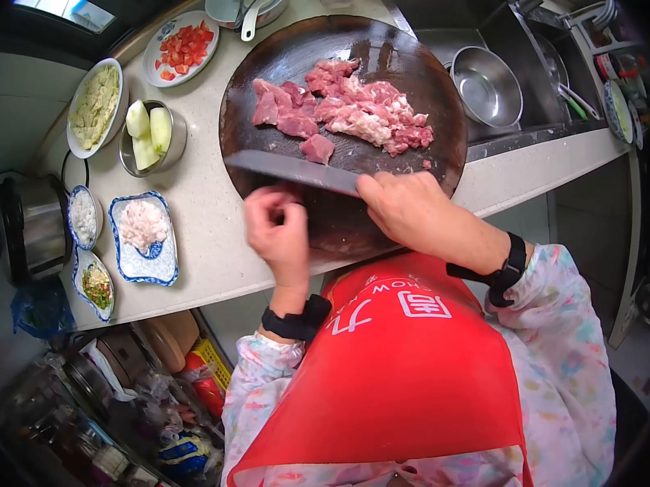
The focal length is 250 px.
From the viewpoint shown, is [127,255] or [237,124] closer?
[237,124]

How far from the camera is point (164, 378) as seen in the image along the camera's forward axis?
32.94 inches

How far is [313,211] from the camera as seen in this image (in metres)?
0.35

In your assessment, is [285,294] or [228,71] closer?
[285,294]

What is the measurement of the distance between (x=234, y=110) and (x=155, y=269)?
1.122 feet

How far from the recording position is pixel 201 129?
0.37m

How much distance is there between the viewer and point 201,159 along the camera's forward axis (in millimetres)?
379

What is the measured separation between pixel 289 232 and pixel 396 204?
0.401ft

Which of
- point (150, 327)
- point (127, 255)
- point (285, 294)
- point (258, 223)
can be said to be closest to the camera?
point (258, 223)

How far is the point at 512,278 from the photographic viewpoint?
200 mm

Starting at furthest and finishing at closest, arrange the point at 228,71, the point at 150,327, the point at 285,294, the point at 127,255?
1. the point at 150,327
2. the point at 127,255
3. the point at 228,71
4. the point at 285,294

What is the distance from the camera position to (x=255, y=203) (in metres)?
0.27

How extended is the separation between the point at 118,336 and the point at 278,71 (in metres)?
1.09

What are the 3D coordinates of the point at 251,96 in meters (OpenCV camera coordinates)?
(-0.108, -0.217, 0.311)

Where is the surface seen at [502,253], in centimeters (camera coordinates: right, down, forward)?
(17.8, 1.2, 20.3)

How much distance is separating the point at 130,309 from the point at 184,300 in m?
0.21

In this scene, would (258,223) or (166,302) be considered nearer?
(258,223)

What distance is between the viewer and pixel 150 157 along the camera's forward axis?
343mm

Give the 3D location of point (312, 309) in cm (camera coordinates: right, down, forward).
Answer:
(-1.7, 9.3, 33.9)

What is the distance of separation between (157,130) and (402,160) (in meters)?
0.41

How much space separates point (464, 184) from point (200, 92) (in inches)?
19.85

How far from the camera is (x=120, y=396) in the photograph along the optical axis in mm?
604

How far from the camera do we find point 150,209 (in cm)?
38.0
